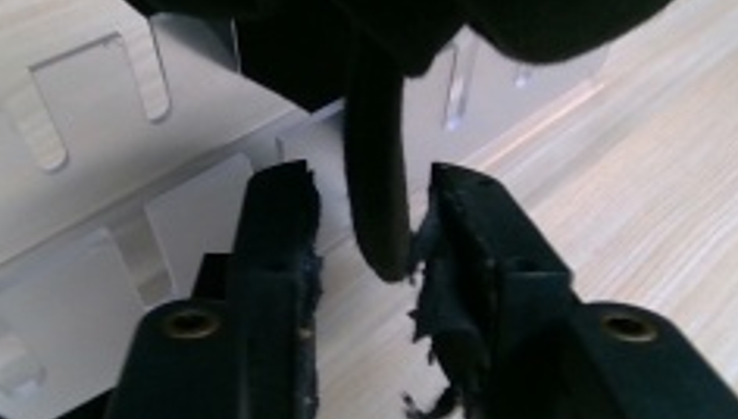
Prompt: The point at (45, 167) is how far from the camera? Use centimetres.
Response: The camera is 20.4 centimetres from the point at (45, 167).

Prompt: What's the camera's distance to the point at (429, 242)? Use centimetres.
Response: It's about 10.5 centimetres away.

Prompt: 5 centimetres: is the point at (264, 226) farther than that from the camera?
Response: Yes.

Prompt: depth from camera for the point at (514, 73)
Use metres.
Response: Roughly 0.253 metres.

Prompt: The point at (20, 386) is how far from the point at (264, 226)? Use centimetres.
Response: I get 10.4 centimetres.

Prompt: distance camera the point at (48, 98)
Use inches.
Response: Depth: 7.4 inches.

